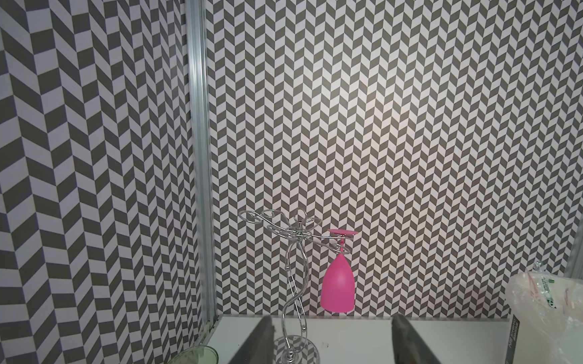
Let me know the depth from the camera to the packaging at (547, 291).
40.5 centimeters.
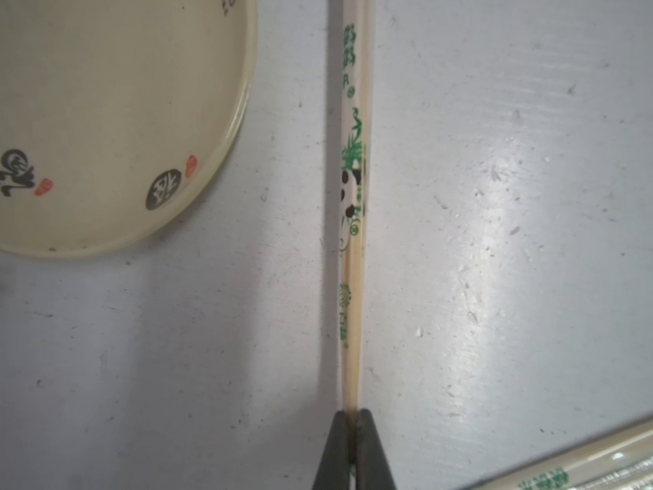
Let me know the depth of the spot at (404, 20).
11.2 centimeters.
